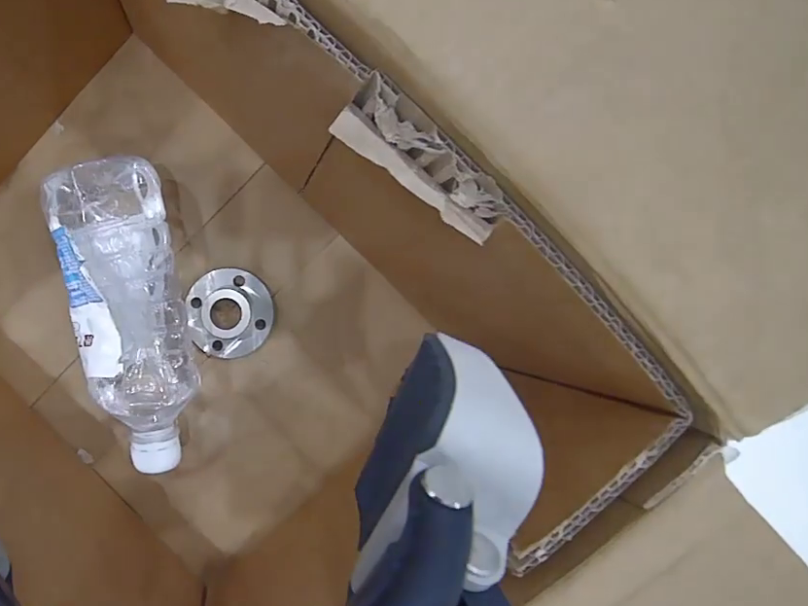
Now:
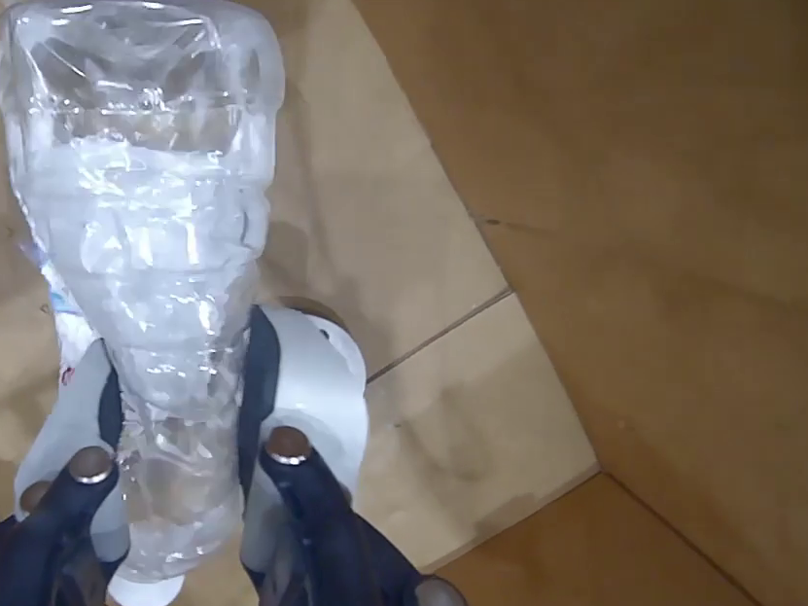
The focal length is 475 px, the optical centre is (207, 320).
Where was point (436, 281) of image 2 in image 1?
[291, 234]
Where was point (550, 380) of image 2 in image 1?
[387, 289]
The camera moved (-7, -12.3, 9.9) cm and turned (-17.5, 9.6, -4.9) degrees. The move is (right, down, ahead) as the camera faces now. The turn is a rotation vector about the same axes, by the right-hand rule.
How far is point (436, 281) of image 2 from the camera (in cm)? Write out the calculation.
Match in image 1: (291, 234)
Lens distortion: small
Corrected for the turn = (291, 234) rotated by (17.5, -9.6, 4.9) degrees = (229, 78)
Disparity in x = 229 - 436 = -207 px
Pixels from centre = 229 - 207 = 22 px
Depth = (focal length * move right - pixels from centre * move ahead) / disparity = (475 * (-7) - 22 * 9.9) / (-207) = (-3325 - 217.8) / (-207) = -3542.8 / (-207) = 17.1 cm
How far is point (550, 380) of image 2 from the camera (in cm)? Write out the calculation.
Match in image 1: (387, 289)
Lens distortion: too large to triangulate
Depth by eye ~ 18.5 cm
